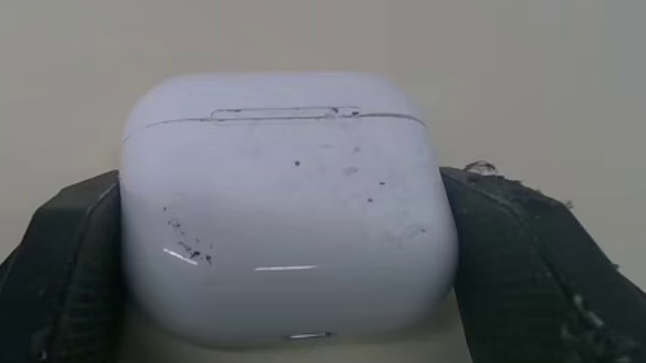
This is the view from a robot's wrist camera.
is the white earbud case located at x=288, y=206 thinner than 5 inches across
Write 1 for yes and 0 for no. 1
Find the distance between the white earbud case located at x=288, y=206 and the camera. Looks like 81 millimetres.
